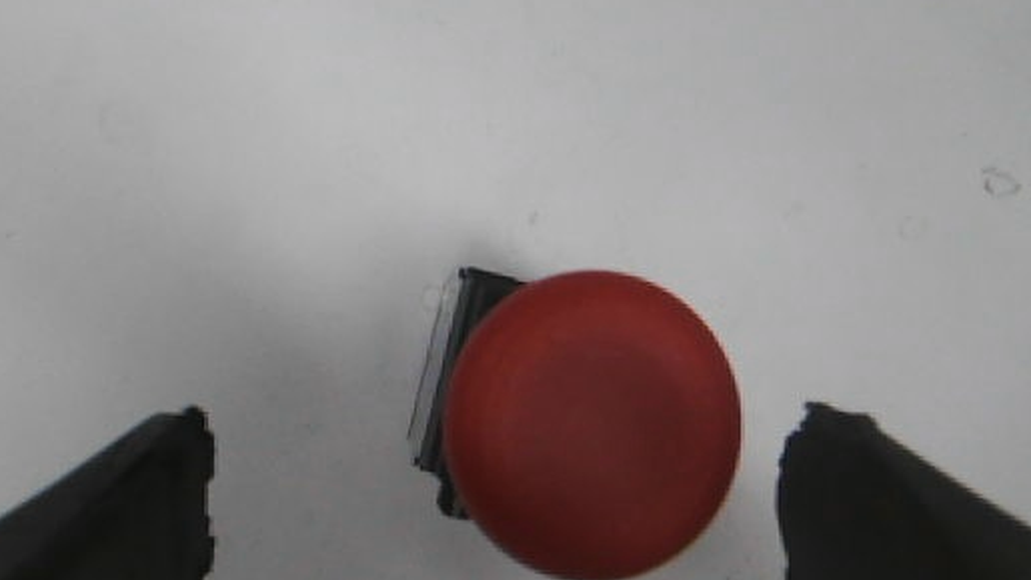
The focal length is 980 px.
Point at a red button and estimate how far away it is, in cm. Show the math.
Location: (593, 423)
Endpoints: (547, 575), (608, 272)
Size in the image = sqrt((608 - 547)^2 + (575 - 272)^2) = 309 px
Physical size: about 3.9 cm
Distance from the camera = focal length * physical size / size in the image = 980 * 3.9 / 309 = 12.4 cm
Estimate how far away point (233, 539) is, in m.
0.187
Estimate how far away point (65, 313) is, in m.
0.184
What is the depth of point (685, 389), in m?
0.126
